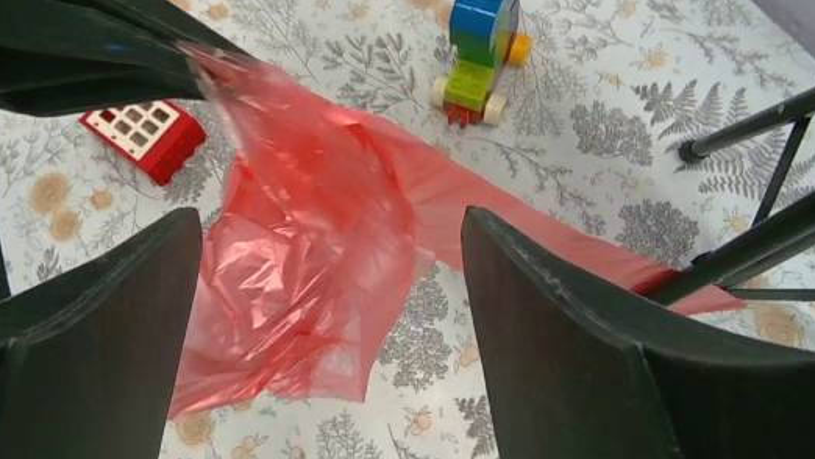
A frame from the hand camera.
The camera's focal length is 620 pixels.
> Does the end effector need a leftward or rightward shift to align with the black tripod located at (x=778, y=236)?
Right, no doubt.
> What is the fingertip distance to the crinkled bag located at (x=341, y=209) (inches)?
It's 2.0 inches.
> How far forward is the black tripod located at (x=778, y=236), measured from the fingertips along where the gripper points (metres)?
Estimated 0.058 metres.
